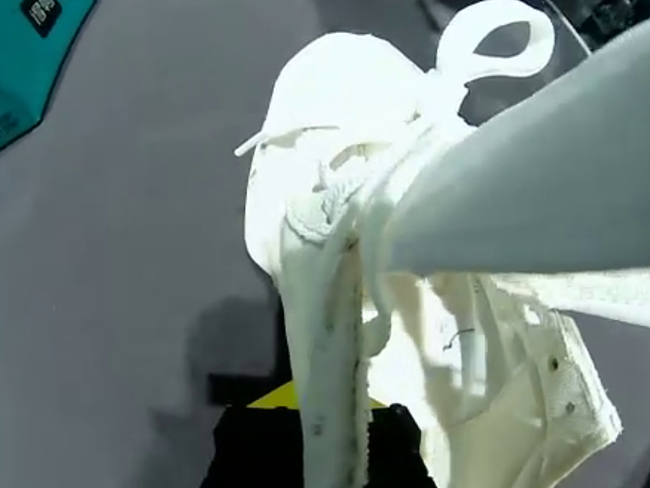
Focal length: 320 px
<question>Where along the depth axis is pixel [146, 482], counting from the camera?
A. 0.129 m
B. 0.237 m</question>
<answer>A</answer>
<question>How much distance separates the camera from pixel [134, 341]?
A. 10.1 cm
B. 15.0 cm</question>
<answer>B</answer>
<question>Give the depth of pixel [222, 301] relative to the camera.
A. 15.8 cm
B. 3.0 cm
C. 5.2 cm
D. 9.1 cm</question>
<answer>A</answer>
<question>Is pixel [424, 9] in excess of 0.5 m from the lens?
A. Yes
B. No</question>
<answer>B</answer>
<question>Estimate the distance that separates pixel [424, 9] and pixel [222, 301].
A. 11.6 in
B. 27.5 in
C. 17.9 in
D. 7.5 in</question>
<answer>A</answer>
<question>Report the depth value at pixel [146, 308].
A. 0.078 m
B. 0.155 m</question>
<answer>B</answer>
